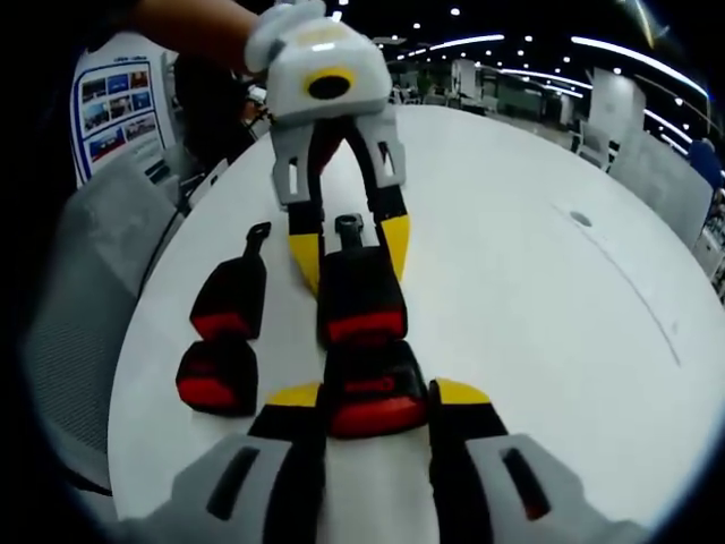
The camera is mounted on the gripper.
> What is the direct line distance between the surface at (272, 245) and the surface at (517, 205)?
29.9 cm
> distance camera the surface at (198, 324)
12.8 cm
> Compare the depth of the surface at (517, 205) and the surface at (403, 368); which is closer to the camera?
the surface at (403, 368)
